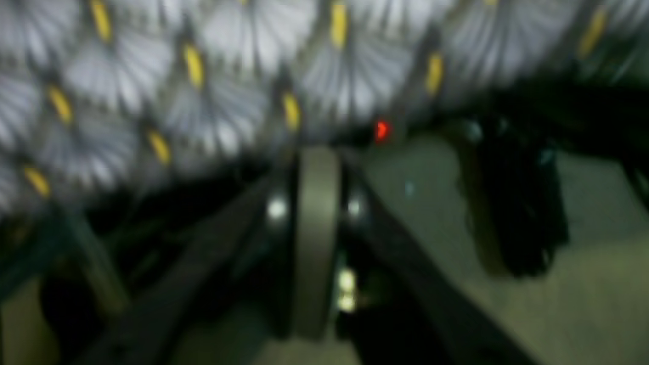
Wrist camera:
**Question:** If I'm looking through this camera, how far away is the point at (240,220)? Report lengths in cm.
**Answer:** 9.2 cm.

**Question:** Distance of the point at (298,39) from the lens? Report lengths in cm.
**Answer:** 12.0 cm.

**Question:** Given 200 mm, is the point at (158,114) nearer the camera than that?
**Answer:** Yes.

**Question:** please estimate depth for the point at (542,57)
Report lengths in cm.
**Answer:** 12.1 cm.

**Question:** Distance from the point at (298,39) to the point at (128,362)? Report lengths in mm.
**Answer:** 88 mm.

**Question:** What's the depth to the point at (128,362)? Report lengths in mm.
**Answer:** 58 mm.

